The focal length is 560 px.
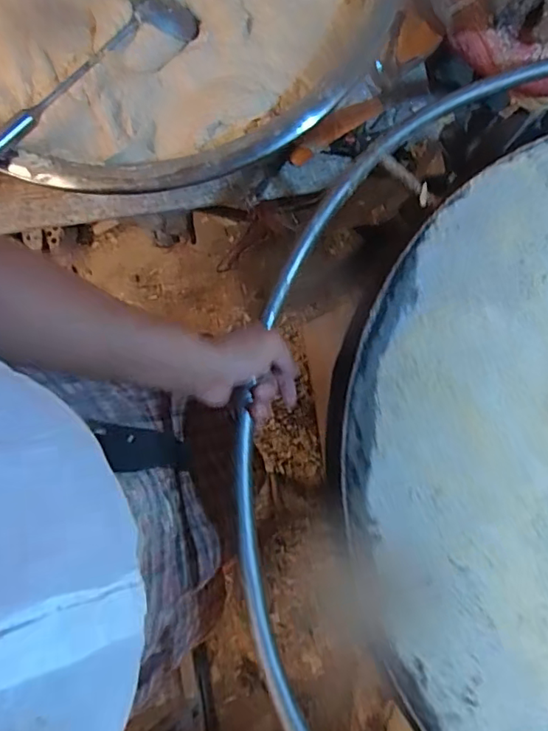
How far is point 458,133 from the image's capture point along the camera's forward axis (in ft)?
3.732

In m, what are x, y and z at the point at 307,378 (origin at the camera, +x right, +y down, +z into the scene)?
(0.082, 0.016, 1.365)

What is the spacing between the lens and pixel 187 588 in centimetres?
59.2

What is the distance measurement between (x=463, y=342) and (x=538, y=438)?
9.8cm

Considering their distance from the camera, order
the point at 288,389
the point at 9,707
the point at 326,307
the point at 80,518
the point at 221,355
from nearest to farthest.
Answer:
the point at 9,707
the point at 80,518
the point at 221,355
the point at 288,389
the point at 326,307

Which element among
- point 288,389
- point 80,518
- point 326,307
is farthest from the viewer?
point 326,307

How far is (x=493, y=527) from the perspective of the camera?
0.488 meters

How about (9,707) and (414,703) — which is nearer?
(9,707)

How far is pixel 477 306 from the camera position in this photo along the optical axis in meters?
0.491

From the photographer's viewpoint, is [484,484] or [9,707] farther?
[484,484]

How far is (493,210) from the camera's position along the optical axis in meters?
0.489

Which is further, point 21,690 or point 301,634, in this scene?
point 301,634

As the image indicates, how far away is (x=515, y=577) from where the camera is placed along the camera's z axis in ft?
1.606

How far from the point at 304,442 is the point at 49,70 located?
3.172ft

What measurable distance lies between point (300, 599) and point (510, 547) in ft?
2.311

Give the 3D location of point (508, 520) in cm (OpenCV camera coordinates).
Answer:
(19.4, 11.9, 48.7)

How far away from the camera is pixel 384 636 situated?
494 millimetres

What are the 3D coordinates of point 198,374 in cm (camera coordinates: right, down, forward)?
(-6.1, 0.2, 46.6)

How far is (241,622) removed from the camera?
1.184 m

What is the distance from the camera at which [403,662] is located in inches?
19.34

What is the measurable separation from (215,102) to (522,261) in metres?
0.361

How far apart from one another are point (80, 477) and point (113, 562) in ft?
0.147

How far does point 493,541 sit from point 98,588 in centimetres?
33.3
